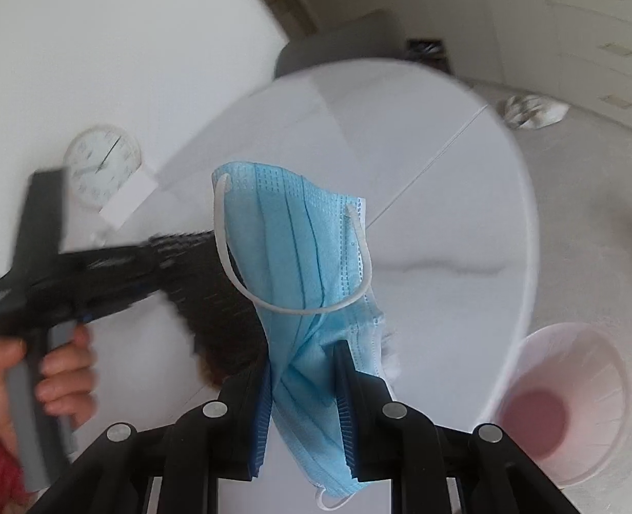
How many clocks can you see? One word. One
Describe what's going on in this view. A black two-jaw gripper is holding a crumpled disposable item, light blue with white elastic loops, above a round pale table. On the left, a hand grips a black and grey device in front of something dark and fuzzy. A white clock, a grey chair, and a translucent pinkish bin are also around the table.
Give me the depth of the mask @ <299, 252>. The depth is 11.9cm.
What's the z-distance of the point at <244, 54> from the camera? 89.1cm or so.
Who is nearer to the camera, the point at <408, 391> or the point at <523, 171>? The point at <408, 391> is nearer the lens.
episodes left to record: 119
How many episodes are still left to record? 119 episodes
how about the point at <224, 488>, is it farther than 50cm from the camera no
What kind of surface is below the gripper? round white marble-look tabletop
